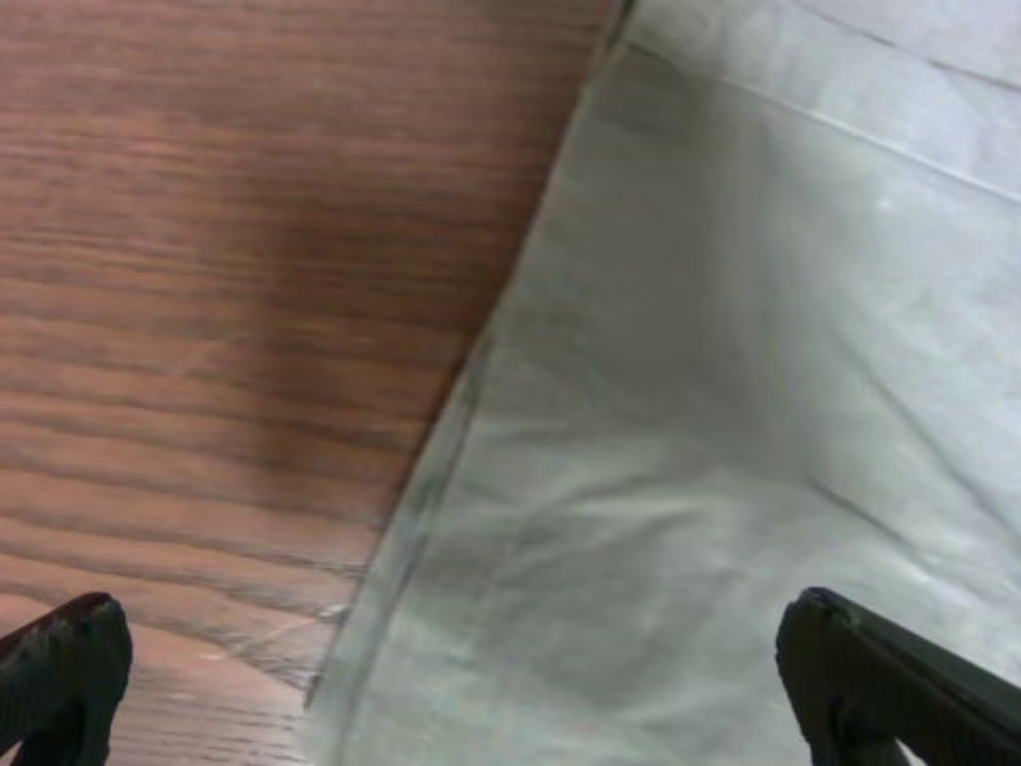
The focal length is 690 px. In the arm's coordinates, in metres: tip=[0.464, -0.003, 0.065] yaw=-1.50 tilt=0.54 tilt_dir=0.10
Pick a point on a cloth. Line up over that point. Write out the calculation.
Cloth: at (794, 394)
Going straight down, the gripper lands at: (458, 548)
Gap right in the image ~ 0.082 m
Gap up in the image ~ 0.037 m
Image right, in the arm's axes = (cos(yaw), sin(yaw)) = (cos(-1.50), sin(-1.50)) = (0.071, -0.997)
Image up, in the arm's axes = (-sin(yaw), cos(yaw)) = (0.997, 0.071)
Move = gap right * image right + gap up * image up = 0.082 * (0.071, -0.997) + 0.037 * (0.997, 0.071) = (0.043, -0.079) m
Goal = tip + move = (0.464, -0.003) + (0.043, -0.079) = (0.507, -0.082) m
Length of the move = sqrt(0.043**2 + (-0.079)**2) = 0.090 m
Lined up already (within 0.02 m)? 0.090 >= 0.02, so no
